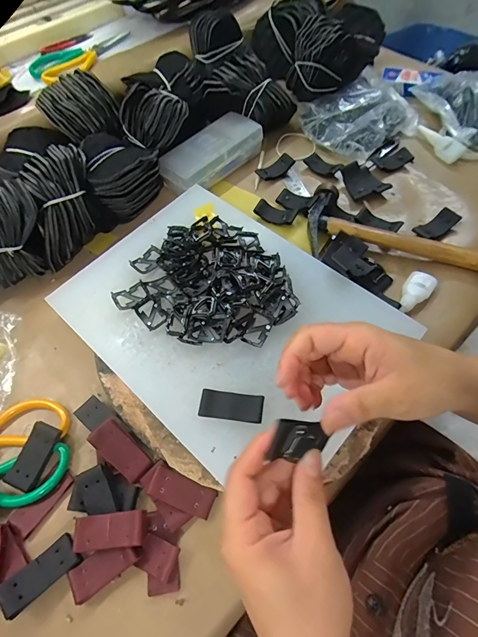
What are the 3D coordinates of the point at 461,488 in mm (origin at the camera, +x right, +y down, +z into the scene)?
(227, 173, 357)

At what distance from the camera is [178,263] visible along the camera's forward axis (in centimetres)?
40.6

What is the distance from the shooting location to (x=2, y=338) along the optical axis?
412 millimetres

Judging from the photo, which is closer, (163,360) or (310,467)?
(310,467)

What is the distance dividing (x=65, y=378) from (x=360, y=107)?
569 mm

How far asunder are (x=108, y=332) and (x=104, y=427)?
10.3 cm

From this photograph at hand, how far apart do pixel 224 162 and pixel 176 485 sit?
42.4 centimetres

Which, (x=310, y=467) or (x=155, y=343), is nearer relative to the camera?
(x=310, y=467)

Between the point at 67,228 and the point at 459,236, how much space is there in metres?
0.502

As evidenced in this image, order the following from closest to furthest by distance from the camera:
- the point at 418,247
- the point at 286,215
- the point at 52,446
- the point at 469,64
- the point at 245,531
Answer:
the point at 245,531, the point at 52,446, the point at 418,247, the point at 286,215, the point at 469,64

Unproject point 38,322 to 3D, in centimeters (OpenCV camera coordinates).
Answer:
(-24.6, 0.5, 42.9)

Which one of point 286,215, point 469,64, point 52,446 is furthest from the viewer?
point 469,64

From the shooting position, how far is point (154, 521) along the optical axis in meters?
0.324

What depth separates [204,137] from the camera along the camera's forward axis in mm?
524

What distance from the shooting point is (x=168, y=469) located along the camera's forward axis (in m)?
0.338

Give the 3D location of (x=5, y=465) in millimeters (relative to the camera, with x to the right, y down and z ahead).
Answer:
(-232, 147, 349)

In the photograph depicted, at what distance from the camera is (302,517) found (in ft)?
0.661

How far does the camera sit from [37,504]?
1.107 feet

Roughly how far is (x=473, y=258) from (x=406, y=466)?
258mm

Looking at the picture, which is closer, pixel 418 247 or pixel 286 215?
pixel 418 247

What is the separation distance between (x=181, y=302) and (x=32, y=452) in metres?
0.212

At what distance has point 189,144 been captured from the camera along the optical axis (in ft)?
1.709

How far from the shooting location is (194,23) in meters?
0.561
